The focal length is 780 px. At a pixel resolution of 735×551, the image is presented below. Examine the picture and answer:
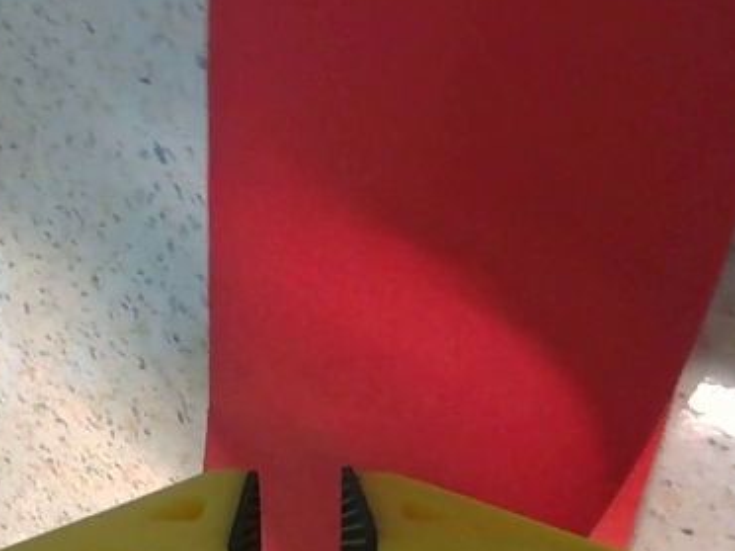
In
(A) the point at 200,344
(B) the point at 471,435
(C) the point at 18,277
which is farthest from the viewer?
(C) the point at 18,277

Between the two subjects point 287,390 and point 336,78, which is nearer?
point 336,78

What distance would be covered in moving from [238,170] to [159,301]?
51 millimetres

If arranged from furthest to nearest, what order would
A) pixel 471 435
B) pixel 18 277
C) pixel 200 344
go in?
pixel 18 277, pixel 200 344, pixel 471 435

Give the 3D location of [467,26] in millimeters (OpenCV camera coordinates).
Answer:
(14, -35, 109)

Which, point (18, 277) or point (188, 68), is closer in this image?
point (188, 68)

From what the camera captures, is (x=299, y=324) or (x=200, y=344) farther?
(x=200, y=344)

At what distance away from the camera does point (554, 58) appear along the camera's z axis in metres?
0.10

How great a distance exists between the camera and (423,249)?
12.6 centimetres

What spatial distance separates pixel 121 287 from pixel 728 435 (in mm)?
140

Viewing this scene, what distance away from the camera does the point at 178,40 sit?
14.9cm

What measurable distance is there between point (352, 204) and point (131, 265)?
0.257 feet

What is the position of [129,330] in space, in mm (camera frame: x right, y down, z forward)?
(-62, 14, 196)

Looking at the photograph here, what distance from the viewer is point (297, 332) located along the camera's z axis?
151 mm

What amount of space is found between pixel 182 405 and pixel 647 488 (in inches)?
4.46

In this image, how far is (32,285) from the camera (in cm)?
22.4

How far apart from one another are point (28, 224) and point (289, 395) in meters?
0.10

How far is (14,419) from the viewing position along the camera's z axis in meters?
0.27

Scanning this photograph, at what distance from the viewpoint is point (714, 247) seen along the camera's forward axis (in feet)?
0.33

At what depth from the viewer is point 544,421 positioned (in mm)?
123

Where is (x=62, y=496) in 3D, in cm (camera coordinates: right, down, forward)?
(-10.4, 7.5, 25.9)

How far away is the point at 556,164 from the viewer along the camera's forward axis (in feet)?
0.35
